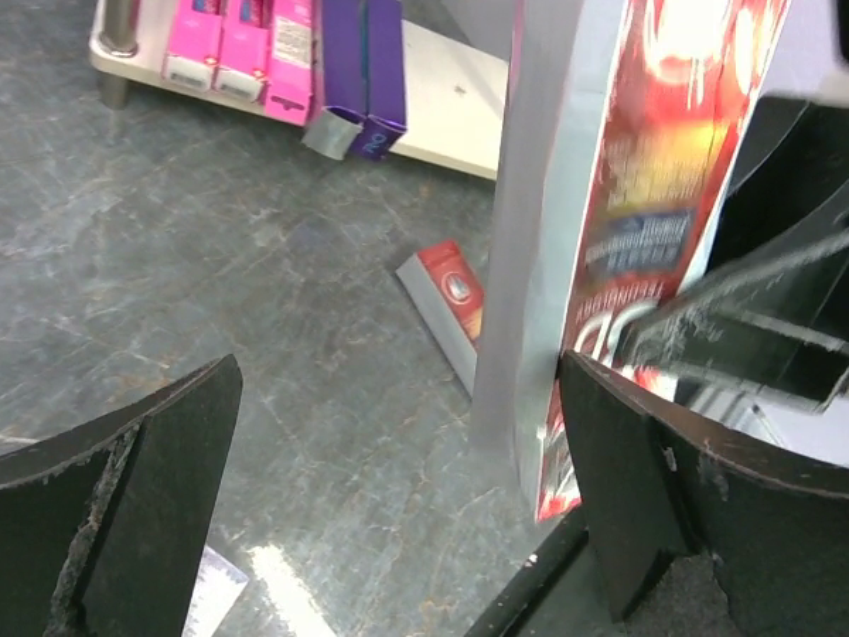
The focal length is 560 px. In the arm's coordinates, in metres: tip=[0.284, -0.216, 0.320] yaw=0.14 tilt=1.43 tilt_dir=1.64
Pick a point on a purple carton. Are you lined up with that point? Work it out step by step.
Purple carton: pixel (385, 64)
Spot straight below the gripper: (202, 525)
Gap right in the picture: about 0.076 m
Gap up in the picture: about 0.398 m
Picture right, in the arm's axes = (cos(yaw), sin(yaw)) = (cos(0.14), sin(0.14)) = (0.990, 0.140)
Picture up, in the arm's axes = (-sin(yaw), cos(yaw)) = (-0.140, 0.990)
Move = gap right * picture right + gap up * picture up = 0.076 * (0.990, 0.140) + 0.398 * (-0.140, 0.990) = (0.020, 0.405) m
New position = tip + move = (0.284, -0.216) + (0.020, 0.405) = (0.304, 0.189) m
Distance to move = sqrt(0.020^2 + 0.405^2) = 0.405 m
Lined up (within 0.02 m)? 0.405 >= 0.02, so no
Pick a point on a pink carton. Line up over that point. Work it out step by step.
Pink carton: pixel (193, 50)
Spot straight below the gripper: (202, 525)
Gap right in the picture: about -0.085 m
Gap up in the picture: about 0.335 m
Picture right, in the arm's axes = (cos(yaw), sin(yaw)) = (cos(0.14), sin(0.14)) = (0.990, 0.140)
Picture up, in the arm's axes = (-sin(yaw), cos(yaw)) = (-0.140, 0.990)
Move = gap right * picture right + gap up * picture up = -0.085 * (0.990, 0.140) + 0.335 * (-0.140, 0.990) = (-0.131, 0.320) m
New position = tip + move = (0.284, -0.216) + (-0.131, 0.320) = (0.153, 0.104) m
Distance to move = sqrt((-0.131)^2 + 0.320^2) = 0.346 m
Lined up before moving (within 0.02 m)? 0.346 >= 0.02, so no
